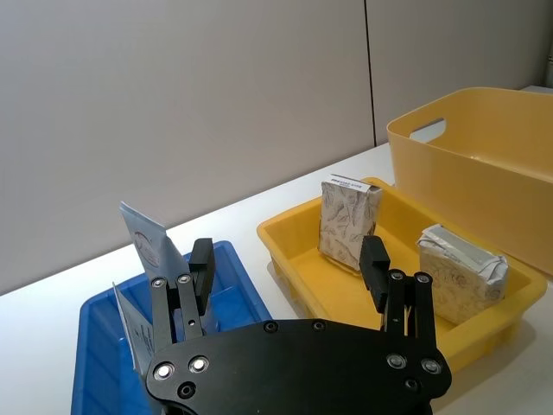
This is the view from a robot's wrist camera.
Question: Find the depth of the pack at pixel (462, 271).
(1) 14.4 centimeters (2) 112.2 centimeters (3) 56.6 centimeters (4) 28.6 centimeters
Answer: 4

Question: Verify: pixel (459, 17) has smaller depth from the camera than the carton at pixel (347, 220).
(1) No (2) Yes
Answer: 1

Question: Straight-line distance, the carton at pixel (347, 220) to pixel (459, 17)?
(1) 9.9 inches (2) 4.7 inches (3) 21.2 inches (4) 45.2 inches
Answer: 3

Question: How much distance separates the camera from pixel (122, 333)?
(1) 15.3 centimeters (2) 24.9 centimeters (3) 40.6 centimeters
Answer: 3

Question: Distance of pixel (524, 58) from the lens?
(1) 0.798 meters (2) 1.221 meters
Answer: 1

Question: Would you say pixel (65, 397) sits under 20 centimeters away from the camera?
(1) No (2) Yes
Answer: 1

